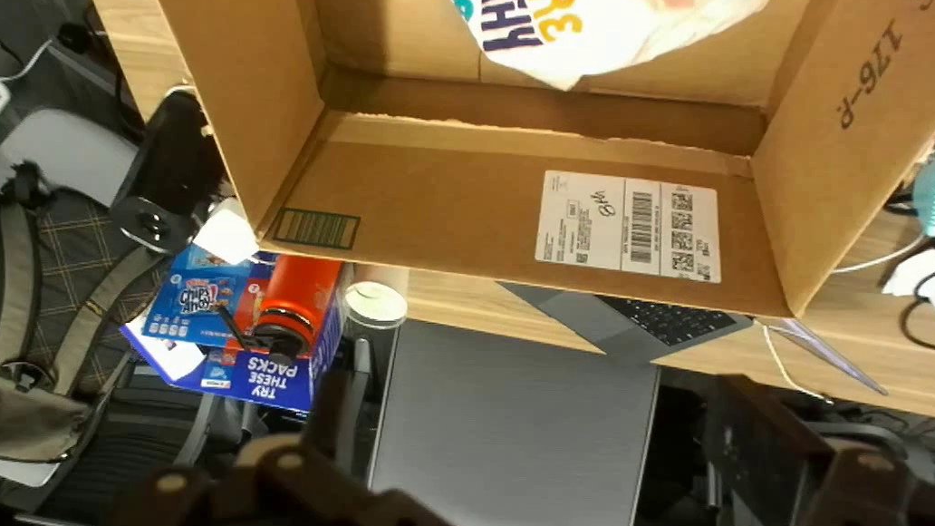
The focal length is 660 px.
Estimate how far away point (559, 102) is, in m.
0.694
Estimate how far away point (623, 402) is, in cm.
114.2
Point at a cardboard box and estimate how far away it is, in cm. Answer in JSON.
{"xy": [397, 144], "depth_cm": 65.9}
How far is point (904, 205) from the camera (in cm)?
70.6
